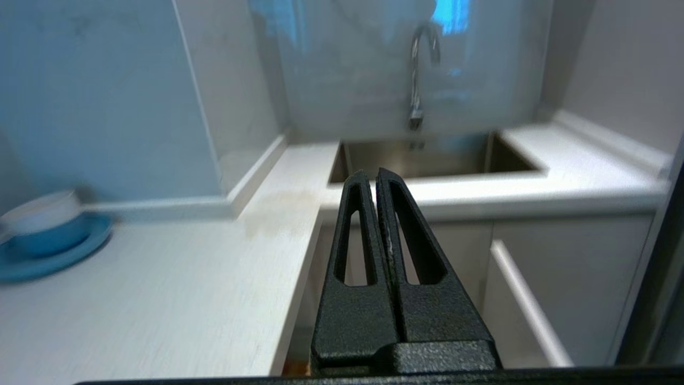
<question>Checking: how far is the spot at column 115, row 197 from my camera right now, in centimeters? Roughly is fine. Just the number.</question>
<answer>78</answer>
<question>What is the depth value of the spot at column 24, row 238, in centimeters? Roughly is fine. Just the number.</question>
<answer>67</answer>
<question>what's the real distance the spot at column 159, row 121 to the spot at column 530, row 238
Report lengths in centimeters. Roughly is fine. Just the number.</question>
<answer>81</answer>
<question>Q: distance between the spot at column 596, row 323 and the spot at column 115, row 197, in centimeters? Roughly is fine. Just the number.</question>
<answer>117</answer>
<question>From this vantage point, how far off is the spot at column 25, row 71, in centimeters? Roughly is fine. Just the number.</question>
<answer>66</answer>
